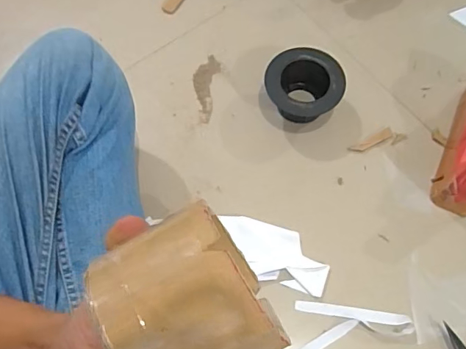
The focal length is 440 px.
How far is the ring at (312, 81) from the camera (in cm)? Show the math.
Endpoints: (264, 85), (346, 85)
Real size ≈ 11.5 cm
Size in pixels = 346 - 264 = 82 px
Distance = focal length × real size / size in pixels = 440 × 11.5 / 82 = 61.7 cm
